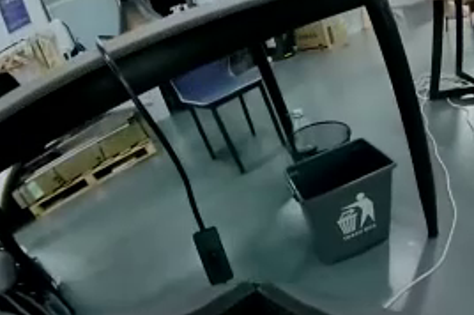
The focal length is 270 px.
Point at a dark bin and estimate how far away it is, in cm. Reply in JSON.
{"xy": [344, 190], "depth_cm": 61.8}
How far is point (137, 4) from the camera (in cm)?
32.3
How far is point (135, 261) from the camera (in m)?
1.071
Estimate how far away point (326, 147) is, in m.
1.027
